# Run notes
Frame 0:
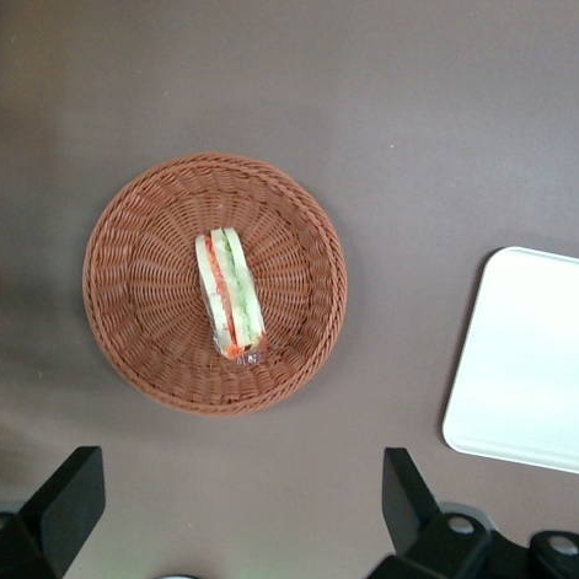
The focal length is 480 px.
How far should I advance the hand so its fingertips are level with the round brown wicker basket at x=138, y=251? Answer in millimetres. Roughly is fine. 416 mm.
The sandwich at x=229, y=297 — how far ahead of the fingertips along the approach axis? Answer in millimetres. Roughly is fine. 334 mm.
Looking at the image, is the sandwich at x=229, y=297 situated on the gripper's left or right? Left.
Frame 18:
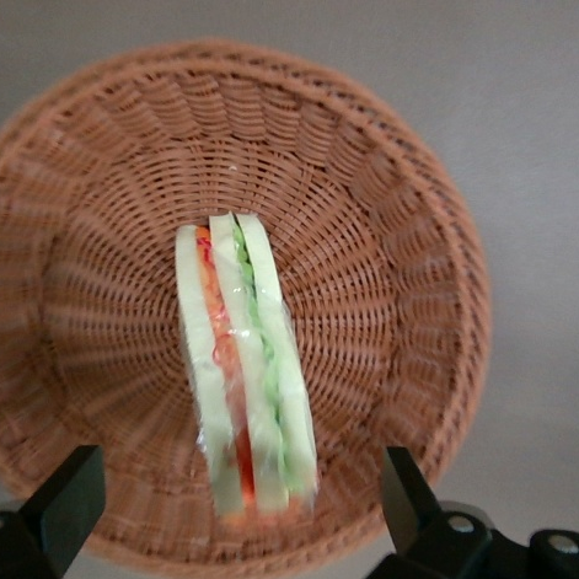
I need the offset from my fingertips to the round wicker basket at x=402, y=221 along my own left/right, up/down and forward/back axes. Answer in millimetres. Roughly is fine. Right: 78 mm / up: 79 mm / forward: 108 mm.
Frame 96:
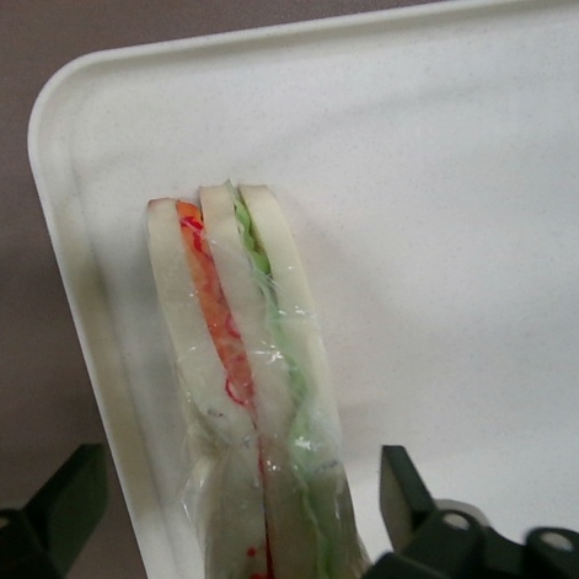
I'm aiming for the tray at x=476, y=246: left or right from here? Right.
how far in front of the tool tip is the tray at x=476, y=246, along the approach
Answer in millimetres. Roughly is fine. 44 mm.
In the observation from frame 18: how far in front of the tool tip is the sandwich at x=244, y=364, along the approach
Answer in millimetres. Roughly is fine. 54 mm.
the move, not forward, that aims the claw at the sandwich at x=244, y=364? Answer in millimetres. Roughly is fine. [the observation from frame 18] Left: 5 mm / up: 15 mm.
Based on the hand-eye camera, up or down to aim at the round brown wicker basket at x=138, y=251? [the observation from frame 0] Up.
